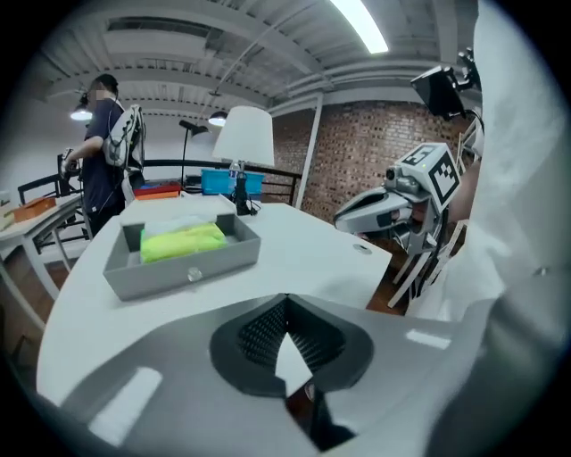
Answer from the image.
Question: what is distance between the container at (183, 263) and the spot at (380, 219)
Answer: 10.4 inches

Question: I'd like the distance from the camera to the container at (183, 263).
Answer: 6.2 inches

Question: Where along the depth axis is the spot at (243, 219), counting from the camera?
Answer: 18.2 inches

Question: Depth comparison between the spot at (380, 219) and the spot at (302, 146): which is farther?
Answer: the spot at (302, 146)

Question: Where along the depth axis is the spot at (192, 295), counting from the camera?
Answer: 6.2 inches

